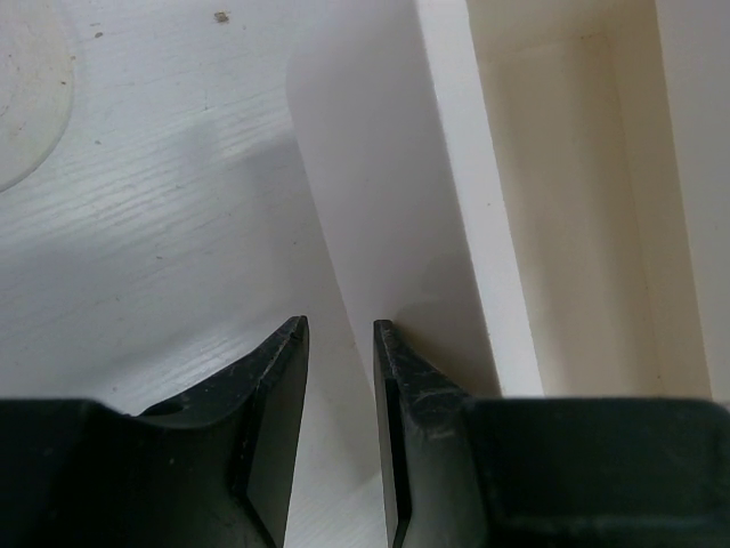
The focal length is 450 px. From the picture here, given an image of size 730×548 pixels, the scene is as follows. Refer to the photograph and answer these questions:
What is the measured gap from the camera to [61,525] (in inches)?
1.27

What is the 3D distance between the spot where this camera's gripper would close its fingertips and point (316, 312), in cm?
9.8

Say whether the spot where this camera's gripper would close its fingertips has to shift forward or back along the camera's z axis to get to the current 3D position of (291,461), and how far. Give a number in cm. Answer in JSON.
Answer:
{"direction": "back", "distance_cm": 3.4}

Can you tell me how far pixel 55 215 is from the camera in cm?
18.3

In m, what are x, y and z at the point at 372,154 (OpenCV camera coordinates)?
(0.004, -0.033, 0.121)

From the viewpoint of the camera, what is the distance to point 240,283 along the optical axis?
0.734 feet

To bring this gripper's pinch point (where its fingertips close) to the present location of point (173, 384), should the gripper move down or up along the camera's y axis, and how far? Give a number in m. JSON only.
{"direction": "down", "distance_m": 0.033}

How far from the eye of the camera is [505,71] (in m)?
0.226

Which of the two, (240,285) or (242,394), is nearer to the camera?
(242,394)

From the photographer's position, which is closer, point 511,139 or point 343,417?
point 511,139

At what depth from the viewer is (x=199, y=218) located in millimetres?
212

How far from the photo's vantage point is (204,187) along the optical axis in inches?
8.36

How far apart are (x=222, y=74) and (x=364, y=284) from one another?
13.4 cm

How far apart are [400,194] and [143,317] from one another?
0.144 meters

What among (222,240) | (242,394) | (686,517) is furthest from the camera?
(222,240)

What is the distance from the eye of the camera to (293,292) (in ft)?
0.782

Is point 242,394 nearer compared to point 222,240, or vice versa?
point 242,394

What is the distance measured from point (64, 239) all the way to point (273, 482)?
0.153 meters

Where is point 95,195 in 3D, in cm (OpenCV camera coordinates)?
(-11.2, -3.5, 19.0)

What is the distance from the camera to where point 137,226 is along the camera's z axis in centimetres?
19.9

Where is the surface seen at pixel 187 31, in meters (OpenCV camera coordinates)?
(-0.078, -0.114, 0.204)

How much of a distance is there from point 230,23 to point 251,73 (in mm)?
24

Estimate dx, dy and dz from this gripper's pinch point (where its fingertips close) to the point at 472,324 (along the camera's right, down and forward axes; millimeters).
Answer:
(35, -5, -37)

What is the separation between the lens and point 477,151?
0.330ft

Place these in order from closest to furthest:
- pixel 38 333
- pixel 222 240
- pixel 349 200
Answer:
pixel 349 200, pixel 38 333, pixel 222 240

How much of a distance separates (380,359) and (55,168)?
163mm

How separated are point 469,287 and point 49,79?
18.6cm
